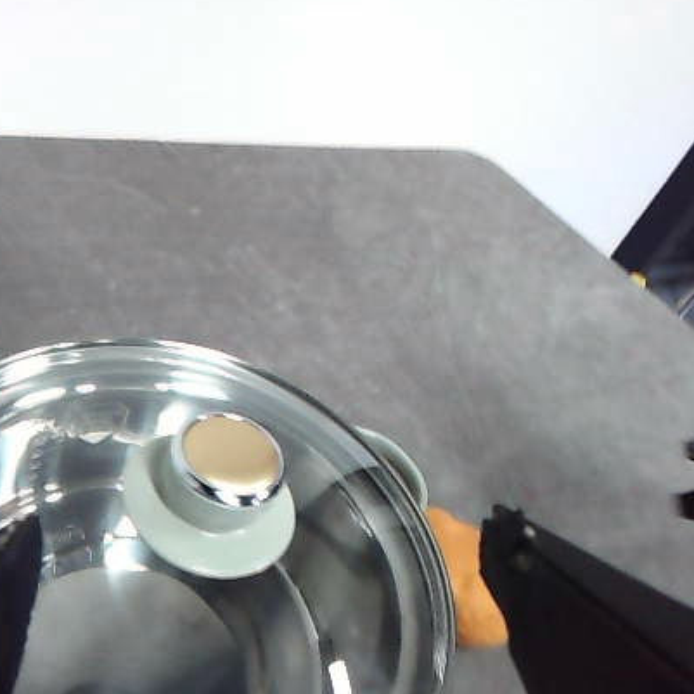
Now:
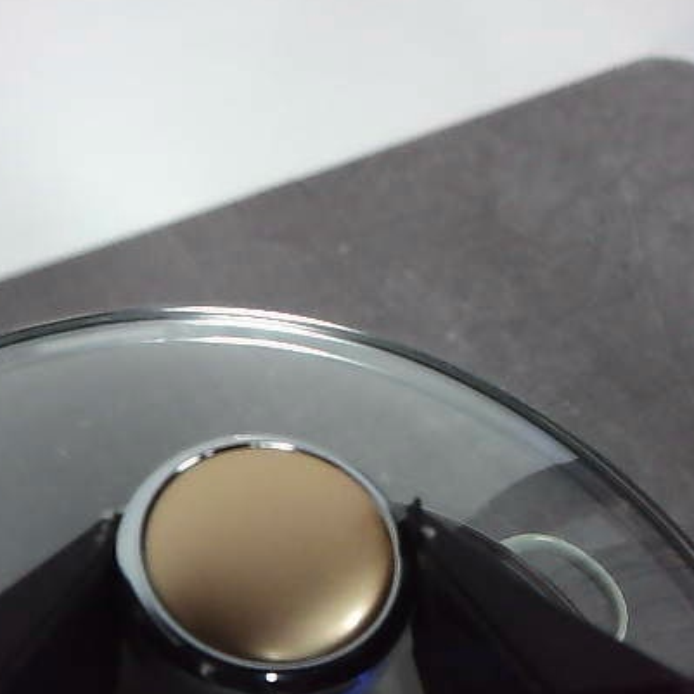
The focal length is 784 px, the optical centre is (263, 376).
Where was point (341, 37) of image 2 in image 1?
[235, 21]
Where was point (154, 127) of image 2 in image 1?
[41, 32]
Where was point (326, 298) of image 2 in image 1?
[172, 245]
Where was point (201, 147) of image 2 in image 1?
[79, 72]
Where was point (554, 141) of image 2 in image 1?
[385, 185]
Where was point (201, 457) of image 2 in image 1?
moved
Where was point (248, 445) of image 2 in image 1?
moved
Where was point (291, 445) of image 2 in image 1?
moved
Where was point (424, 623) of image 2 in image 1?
on the gripper
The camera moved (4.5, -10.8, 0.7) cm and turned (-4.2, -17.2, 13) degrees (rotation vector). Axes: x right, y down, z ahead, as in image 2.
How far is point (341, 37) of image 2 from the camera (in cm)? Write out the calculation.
Same point in image 1: (235, 21)
Lens distortion: small
Without the rotation = (235, 21) rotated by (4.2, 17.2, -13) degrees = (384, -69)
Disparity in y = -69 - 37 = -106 px
Pixels from centre = -69 - 376 = -445 px
Depth = (focal length * move down - pixels from centre * move ahead) / disparity = (784 * (-10.8) - (-445) * 0.7) / (-106) = (-8467.2 - (-311.5)) / (-106) = -8155.7 / (-106) = 76.9 cm
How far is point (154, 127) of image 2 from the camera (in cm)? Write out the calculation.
Same point in image 1: (41, 32)
Lens distortion: small
Without the rotation = (41, 32) rotated by (4.2, 17.2, -13) degrees = (201, 14)
Disparity in y = 14 - 127 = -113 px
Pixels from centre = 14 - 376 = -362 px
Depth = (focal length * move down - pixels from centre * move ahead) / disparity = (784 * (-10.8) - (-362) * 0.7) / (-113) = (-8467.2 - (-253.4)) / (-113) = -8213.8 / (-113) = 72.7 cm
